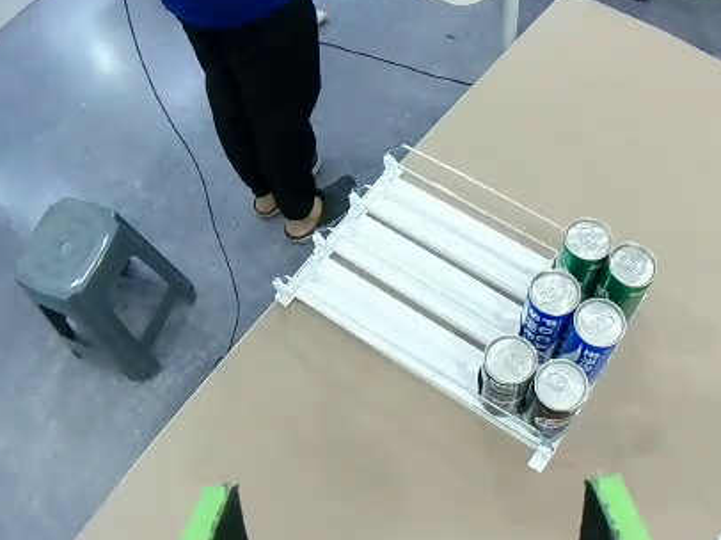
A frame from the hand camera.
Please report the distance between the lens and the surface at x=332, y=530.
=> 65.0 centimeters
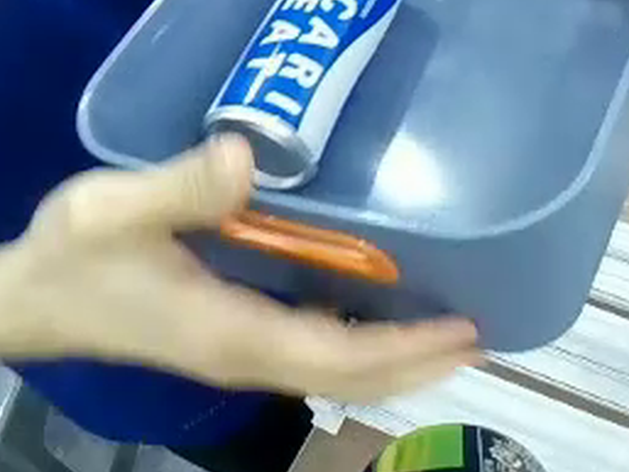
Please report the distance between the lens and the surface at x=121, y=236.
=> 28.9 centimeters
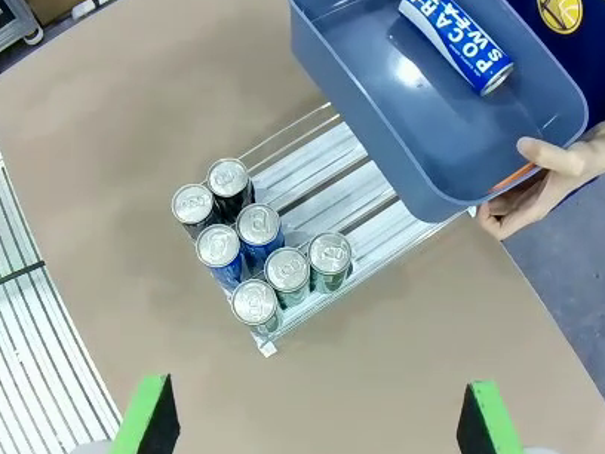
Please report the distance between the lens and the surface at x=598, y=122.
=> 56.0 centimeters
